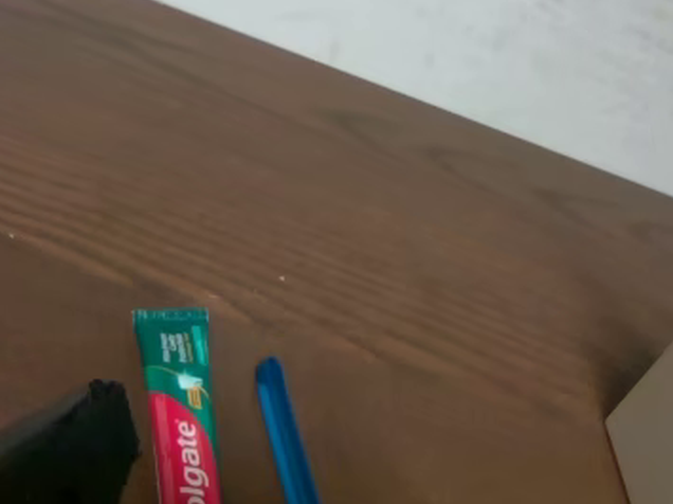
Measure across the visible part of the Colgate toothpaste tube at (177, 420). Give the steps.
True size: about 2.3 cm
Edges: (152, 422), (212, 418)
Size in pixels = sqrt((212 - 152)^2 + (422 - 418)^2) = 60 px
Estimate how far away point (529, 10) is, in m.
0.573
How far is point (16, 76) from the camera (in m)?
0.410
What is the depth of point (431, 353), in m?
0.348
